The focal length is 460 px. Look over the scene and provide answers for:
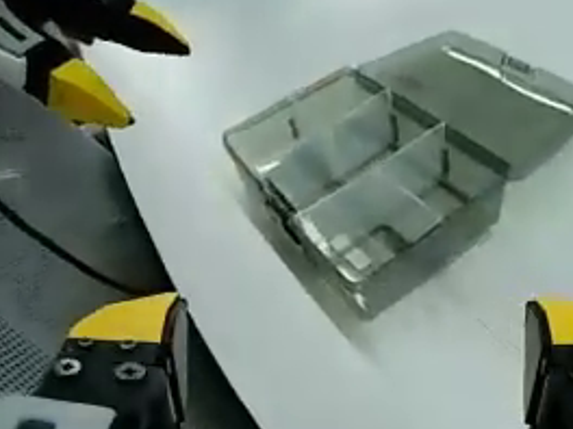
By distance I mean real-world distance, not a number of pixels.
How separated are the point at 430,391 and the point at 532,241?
0.11 m

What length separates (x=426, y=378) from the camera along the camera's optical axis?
22.4 cm

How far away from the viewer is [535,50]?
14.66 inches

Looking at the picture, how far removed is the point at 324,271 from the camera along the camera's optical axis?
0.870ft

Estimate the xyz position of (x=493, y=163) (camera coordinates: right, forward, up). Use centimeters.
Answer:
(12.3, 25.3, 2.7)

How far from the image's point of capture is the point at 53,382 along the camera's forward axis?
8.0 centimetres

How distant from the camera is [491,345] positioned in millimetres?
223

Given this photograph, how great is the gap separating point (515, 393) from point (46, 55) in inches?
11.79

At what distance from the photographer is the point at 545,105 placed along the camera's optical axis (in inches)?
11.93

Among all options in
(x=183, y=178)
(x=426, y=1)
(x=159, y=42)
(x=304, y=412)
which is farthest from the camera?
(x=426, y=1)

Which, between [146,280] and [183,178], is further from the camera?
[183,178]

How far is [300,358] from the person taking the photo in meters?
0.25

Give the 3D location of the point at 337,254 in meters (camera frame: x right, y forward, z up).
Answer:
(0.031, 0.287, -0.026)

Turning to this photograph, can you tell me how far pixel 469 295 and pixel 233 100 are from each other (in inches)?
11.35

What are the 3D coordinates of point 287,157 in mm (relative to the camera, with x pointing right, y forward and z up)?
(1, 293, 37)

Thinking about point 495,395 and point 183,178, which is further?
point 183,178

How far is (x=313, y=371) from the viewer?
9.60 inches

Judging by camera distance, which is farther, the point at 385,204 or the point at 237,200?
the point at 237,200

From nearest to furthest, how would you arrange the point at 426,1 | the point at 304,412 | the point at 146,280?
the point at 304,412 → the point at 146,280 → the point at 426,1

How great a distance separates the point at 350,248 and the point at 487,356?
110mm

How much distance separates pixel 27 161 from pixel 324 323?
24.6 centimetres

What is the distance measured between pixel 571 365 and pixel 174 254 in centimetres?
28.1

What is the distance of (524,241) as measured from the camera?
25.7 cm
